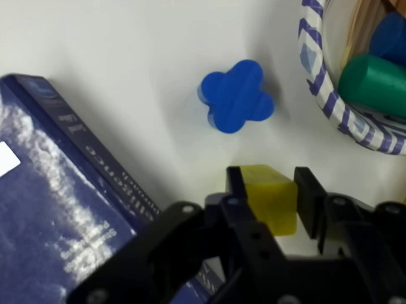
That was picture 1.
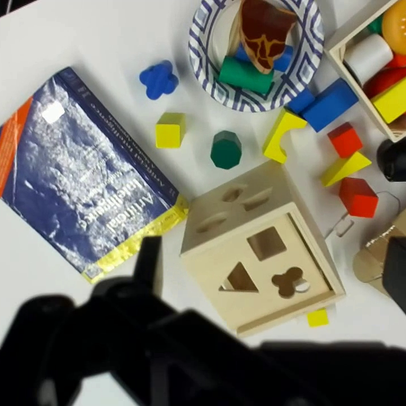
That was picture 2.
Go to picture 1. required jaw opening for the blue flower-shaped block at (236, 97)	3 cm
